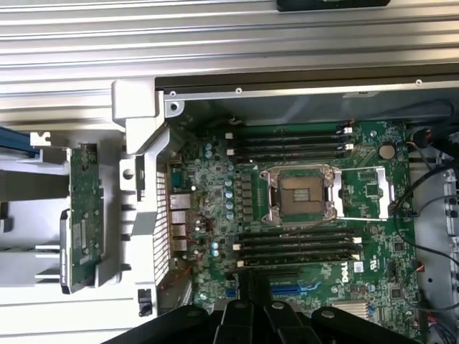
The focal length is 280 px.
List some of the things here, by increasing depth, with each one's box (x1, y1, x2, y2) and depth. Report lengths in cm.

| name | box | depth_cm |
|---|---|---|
| black plastic part | [138, 289, 153, 317] | 20.7 |
| blue plastic part | [0, 127, 39, 157] | 29.6 |
| green circuit board card | [60, 144, 103, 293] | 31.2 |
| black plastic part | [412, 129, 429, 148] | 33.4 |
| blue plastic part | [226, 282, 321, 298] | 34.9 |
| black plastic part | [387, 261, 397, 282] | 35.3 |
| blue plastic part | [171, 171, 182, 188] | 35.4 |
| black plastic part | [238, 226, 357, 241] | 35.5 |
| green computer motherboard | [169, 122, 423, 340] | 35.6 |

